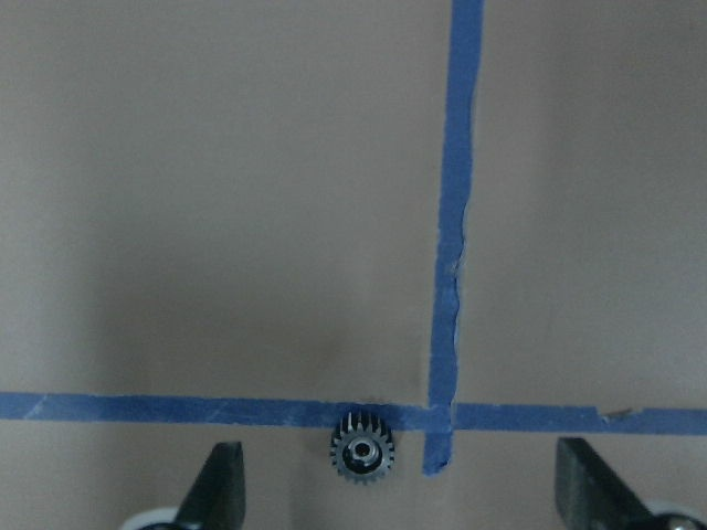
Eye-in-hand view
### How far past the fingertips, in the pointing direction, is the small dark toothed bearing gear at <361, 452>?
0.013 metres.

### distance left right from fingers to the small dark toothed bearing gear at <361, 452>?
Left 0.011 metres.

